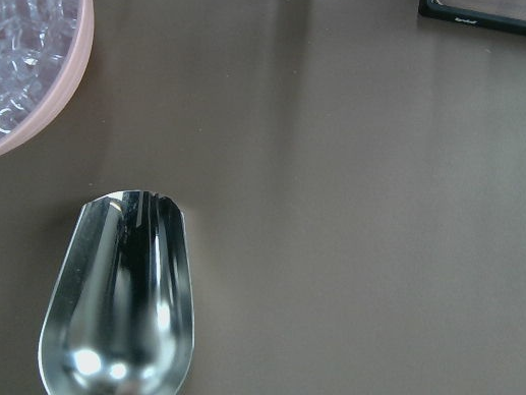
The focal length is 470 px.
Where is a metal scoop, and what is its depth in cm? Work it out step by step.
Location: (118, 328)
Edge pixels: (53, 292), (190, 292)
Apparent size = 190 - 53 = 137 px
Actual size ~ 8.8 cm
Distance from the camera = focal length * actual size / apparent size = 470 * 8.8 / 137 = 30.2 cm
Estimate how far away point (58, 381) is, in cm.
29.3
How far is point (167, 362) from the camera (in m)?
0.306
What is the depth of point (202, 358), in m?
0.333
